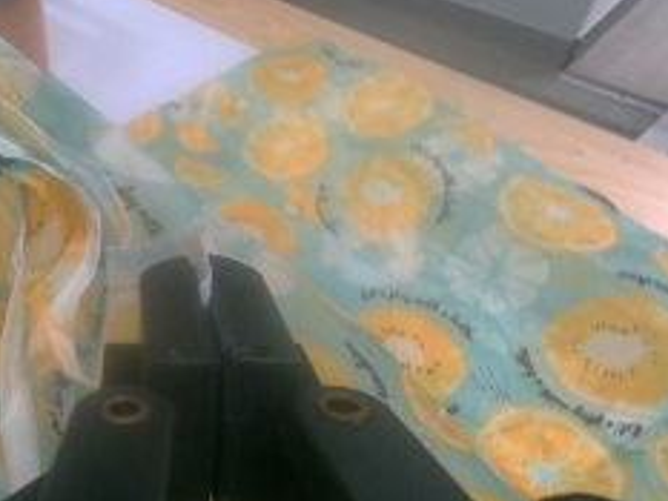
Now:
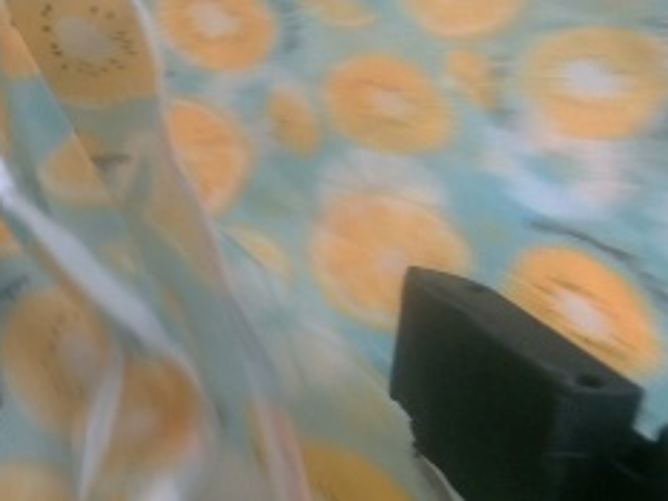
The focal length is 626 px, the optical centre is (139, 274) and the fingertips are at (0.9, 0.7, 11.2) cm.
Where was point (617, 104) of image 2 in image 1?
[402, 204]
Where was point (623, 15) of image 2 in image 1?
[393, 147]
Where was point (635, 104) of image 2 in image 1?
[413, 202]
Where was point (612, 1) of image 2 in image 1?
[384, 139]
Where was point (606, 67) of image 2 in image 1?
[390, 181]
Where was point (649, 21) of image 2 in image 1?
[409, 148]
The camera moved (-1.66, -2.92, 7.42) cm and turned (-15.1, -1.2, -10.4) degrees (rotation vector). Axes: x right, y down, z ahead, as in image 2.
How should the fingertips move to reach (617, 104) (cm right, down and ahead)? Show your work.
Same point in image 1: (402, 204)
Lens distortion: small
Without the rotation = (402, 204) rotated by (15.1, 1.2, 10.4) degrees = (458, 82)
Shift in x = 458 − 617 = -159 px
Pixels from centre = 458 − 139 = 319 px
Depth = (focal length × move right − pixels from centre × move ahead) / shift = (626 × (-1.66) − 319 × 7.42) / (-159) = (-1039.16 − 2366.98) / (-159) = -3406.14 / (-159) = 21.4 cm
Right of the camera ≈ 16.6 cm
Down from the camera ≈ -5.9 cm
From the fingertips = (right, down, depth) − fingertips = (16.6, -5.9, 21.4) − (0.9, 0.7, 11.2) = (15.7, -6.6, 10.2) cm
Would closing now pinch that exact spot? no
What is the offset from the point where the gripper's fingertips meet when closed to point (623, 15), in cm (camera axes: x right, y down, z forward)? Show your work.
Same point in image 1: (393, 147)
Lens distortion: small
Without the rotation = (393, 147) rotated by (15.1, 1.2, 10.4) degrees = (467, 16)
Shift in x = 467 − 623 = -156 px
Pixels from centre = 467 − 139 = 328 px
Depth = (focal length × move right − pixels from centre × move ahead) / shift = (626 × (-1.66) − 328 × 7.42) / (-156) = (-1039.16 − 2433.76) / (-156) = -3472.92 / (-156) = 22.3 cm
Right of the camera ≈ 17.5 cm
Down from the camera ≈ -9.3 cm
From the fingertips = (right, down, depth) − fingertips = (17.5, -9.3, 22.3) − (0.9, 0.7, 11.2) = (16.6, -10.0, 11.1) cm
Would closing now pinch that exact spot? no
